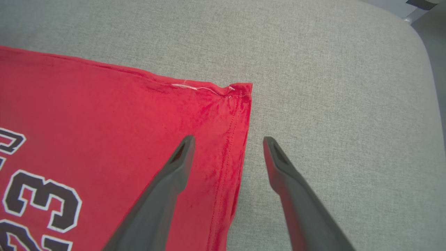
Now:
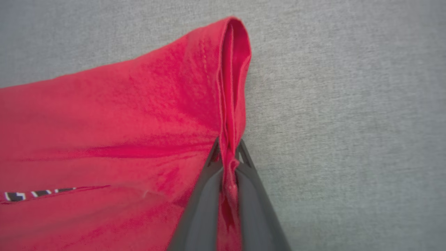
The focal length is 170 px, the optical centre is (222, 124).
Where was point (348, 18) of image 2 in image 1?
[334, 193]
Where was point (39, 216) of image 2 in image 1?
out of view
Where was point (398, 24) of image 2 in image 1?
[361, 206]
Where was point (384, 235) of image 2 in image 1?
out of view
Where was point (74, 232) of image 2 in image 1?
out of view
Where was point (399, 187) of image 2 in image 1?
out of view
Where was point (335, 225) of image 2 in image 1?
out of view
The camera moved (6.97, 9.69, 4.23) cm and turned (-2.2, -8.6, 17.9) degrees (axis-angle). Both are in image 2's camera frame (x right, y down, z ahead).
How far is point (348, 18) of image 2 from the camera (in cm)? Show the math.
Same point in image 1: (334, 193)
Lens distortion: too large to triangulate
Depth by eye ≈ 11.4 cm
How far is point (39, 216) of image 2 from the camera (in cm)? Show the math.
Same point in image 1: out of view, so can't triangulate
Depth by eye ≈ 12.5 cm
